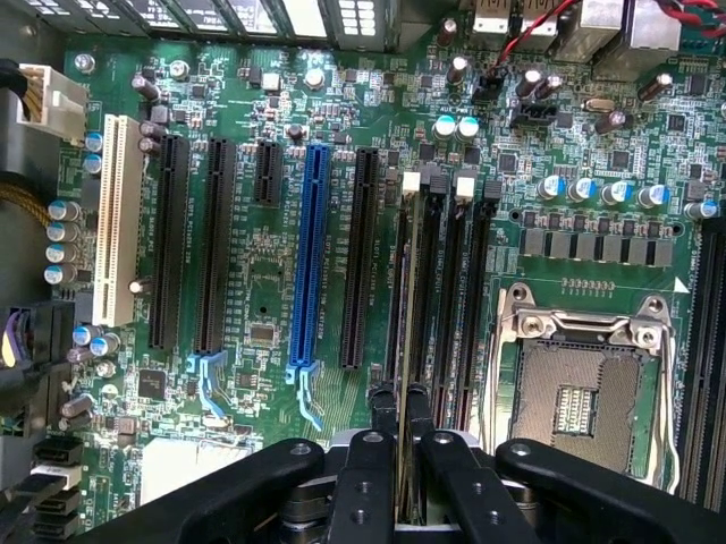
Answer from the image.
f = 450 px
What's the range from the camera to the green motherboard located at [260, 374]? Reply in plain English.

I'd estimate 195 millimetres.

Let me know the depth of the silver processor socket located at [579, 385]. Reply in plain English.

186 millimetres from the camera.

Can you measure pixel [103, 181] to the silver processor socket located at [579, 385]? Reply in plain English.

That's roughly 213 millimetres.

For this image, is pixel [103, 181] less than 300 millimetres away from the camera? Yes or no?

yes

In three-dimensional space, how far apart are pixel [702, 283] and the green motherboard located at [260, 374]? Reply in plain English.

Estimated: 190 millimetres.

